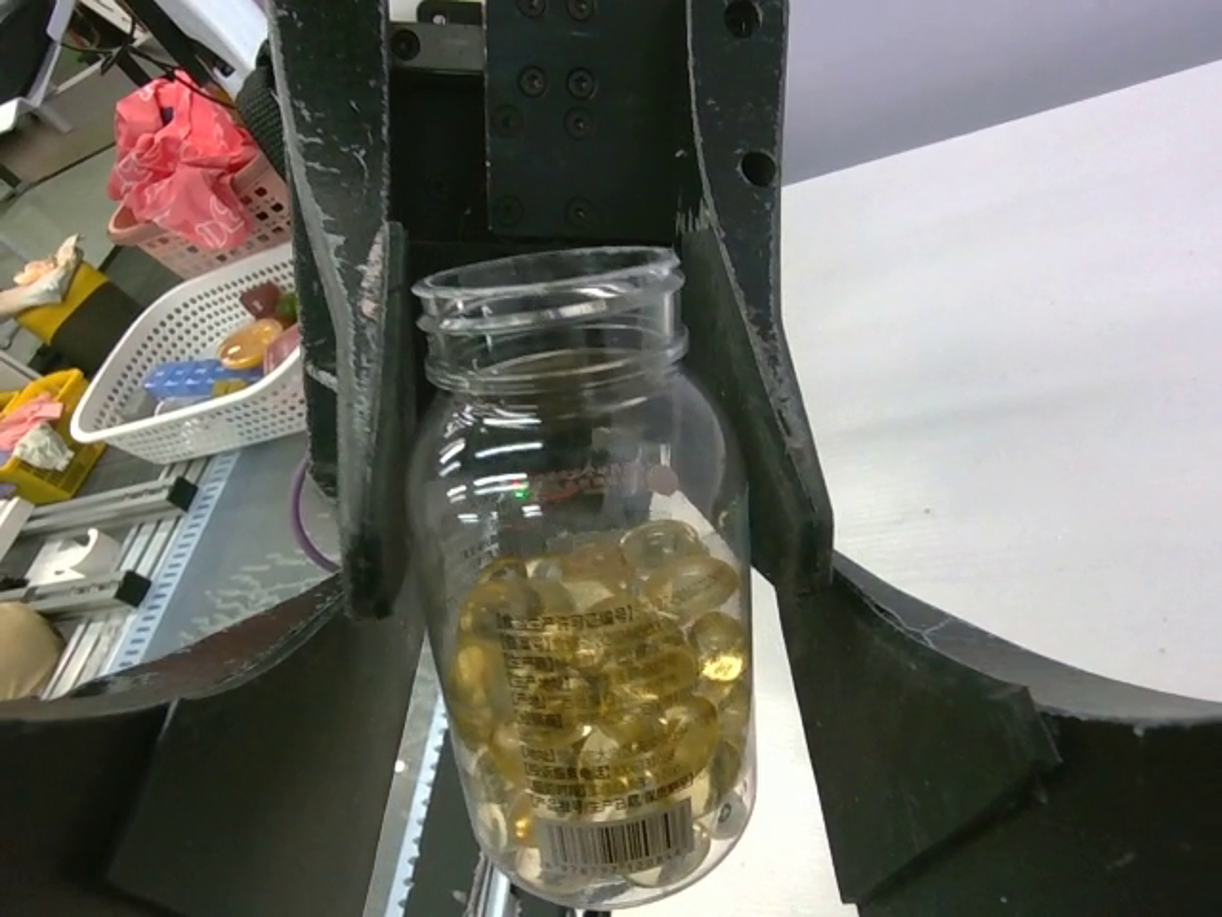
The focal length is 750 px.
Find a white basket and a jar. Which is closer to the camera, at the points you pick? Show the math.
White basket: pixel (184, 325), depth ~ 92.1 cm
Jar: pixel (579, 482), depth ~ 9.7 cm
Depths: 9.7 < 92.1
Closer: jar
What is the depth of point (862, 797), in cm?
10.2
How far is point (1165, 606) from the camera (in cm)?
35.2
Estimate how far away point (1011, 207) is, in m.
0.53
